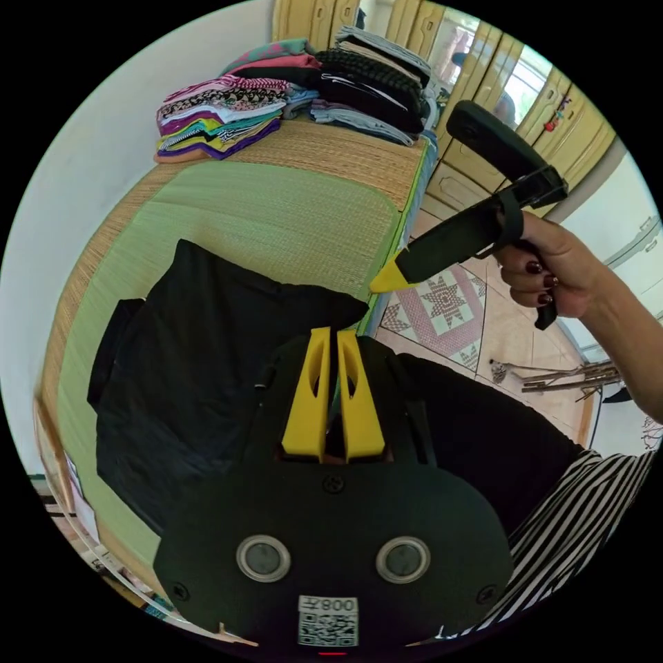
What's the camera's distance to the surface at (326,197)? Round it. Don't use digits. Answer: thirty-one centimetres
So how far away from us is the surface at (282,233) in this picture? Round it. Don't use digits. Answer: twenty-eight centimetres
Does the camera see the surface at (263,177) from a shorter distance than the surface at (226,316)? True or false? Answer: false
Okay, the surface at (209,344) versus the surface at (295,411): which one's closer to the camera? Answer: the surface at (295,411)
